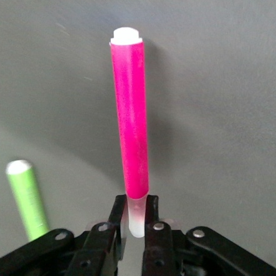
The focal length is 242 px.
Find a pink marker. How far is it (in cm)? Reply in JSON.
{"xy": [131, 120], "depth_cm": 12.5}
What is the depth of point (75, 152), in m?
0.193
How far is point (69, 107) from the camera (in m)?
0.173
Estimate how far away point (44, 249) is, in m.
0.101
